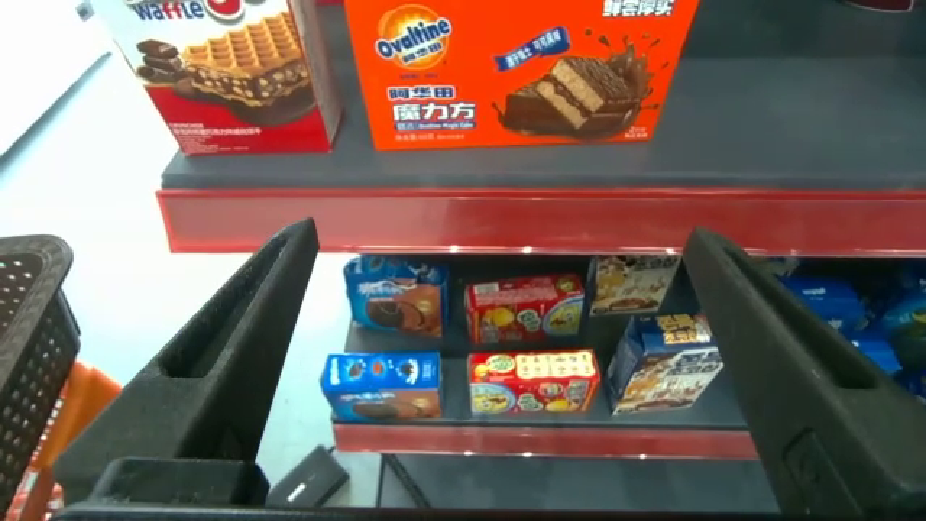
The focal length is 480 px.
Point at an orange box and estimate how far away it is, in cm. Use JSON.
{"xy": [489, 73], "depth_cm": 25.2}
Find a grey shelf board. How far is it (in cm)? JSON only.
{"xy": [796, 109], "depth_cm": 30.3}
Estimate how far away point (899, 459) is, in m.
0.067
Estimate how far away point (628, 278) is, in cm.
61.8
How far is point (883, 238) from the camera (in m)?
0.270
